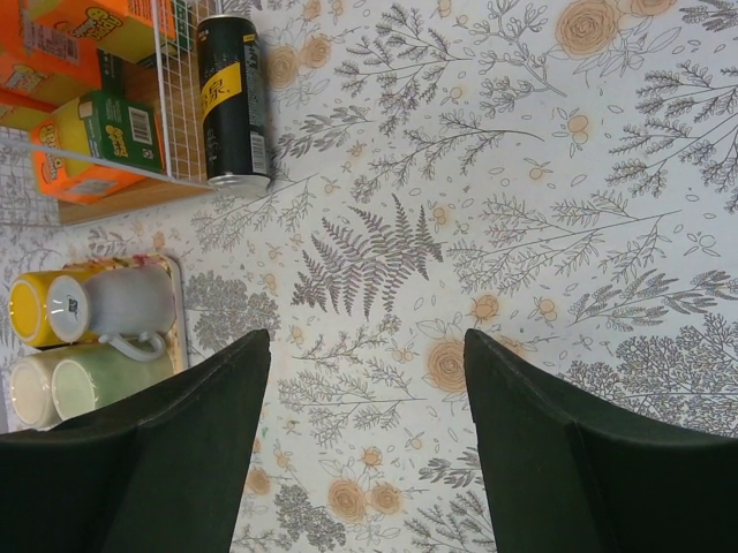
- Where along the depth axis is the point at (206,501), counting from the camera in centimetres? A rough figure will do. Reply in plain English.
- The estimated depth of the point at (206,501) from the camera is 9 centimeters.
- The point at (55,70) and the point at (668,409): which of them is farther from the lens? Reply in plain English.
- Out of the point at (55,70) and the point at (668,409), the one further from the camera is the point at (55,70).
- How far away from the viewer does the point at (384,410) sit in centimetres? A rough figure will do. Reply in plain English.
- The depth of the point at (384,410) is 40 centimeters.
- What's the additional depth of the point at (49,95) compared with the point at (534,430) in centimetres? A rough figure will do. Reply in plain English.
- Depth-wise, the point at (49,95) exceeds the point at (534,430) by 39 centimeters.
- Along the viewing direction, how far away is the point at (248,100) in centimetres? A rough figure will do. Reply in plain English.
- The point at (248,100) is at a depth of 39 centimeters.
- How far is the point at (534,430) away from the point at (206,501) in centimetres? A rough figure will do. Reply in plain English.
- Between the point at (534,430) and the point at (206,501), the distance is 7 centimeters.
